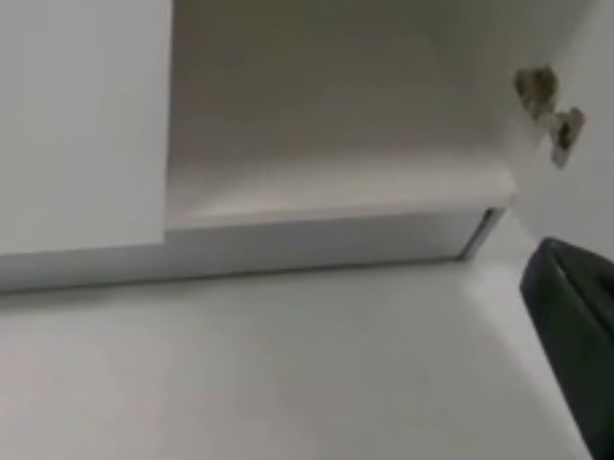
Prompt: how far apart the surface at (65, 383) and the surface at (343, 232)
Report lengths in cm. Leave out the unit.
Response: 34.0

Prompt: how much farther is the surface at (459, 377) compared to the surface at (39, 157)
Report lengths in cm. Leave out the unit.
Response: 15.8

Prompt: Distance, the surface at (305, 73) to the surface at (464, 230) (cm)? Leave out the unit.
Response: 25.7

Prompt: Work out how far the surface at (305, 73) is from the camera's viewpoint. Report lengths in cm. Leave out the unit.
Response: 108.4

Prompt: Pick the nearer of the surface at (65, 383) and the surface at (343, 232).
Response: surface at (65, 383)

